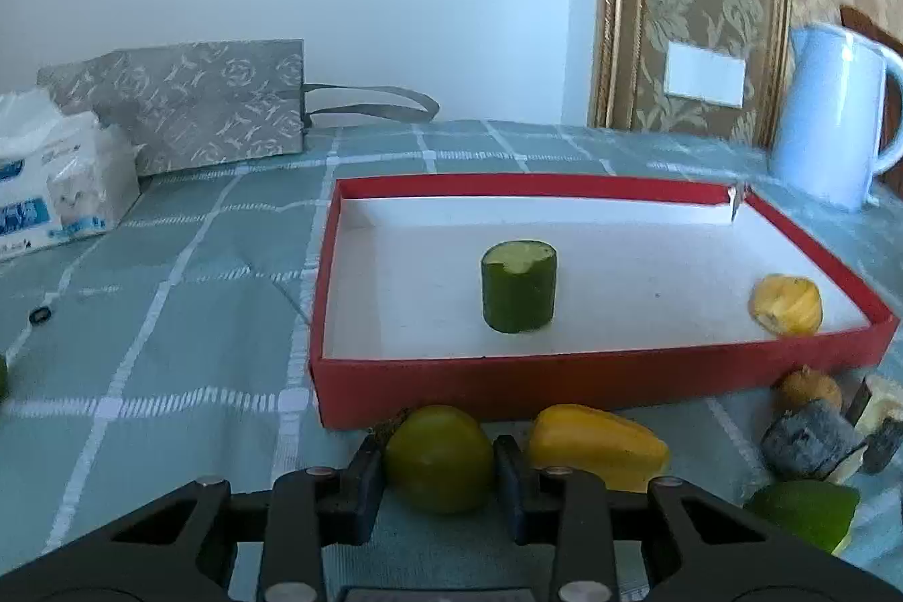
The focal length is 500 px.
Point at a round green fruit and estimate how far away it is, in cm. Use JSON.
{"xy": [441, 458], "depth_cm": 13.2}
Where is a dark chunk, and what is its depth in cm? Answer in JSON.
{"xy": [810, 440], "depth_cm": 14.4}
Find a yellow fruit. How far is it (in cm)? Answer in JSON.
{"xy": [598, 445], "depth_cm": 14.7}
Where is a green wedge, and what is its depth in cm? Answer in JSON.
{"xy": [806, 509], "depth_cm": 11.9}
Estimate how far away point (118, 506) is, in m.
0.145
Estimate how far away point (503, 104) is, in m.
0.759
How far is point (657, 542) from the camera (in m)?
0.079
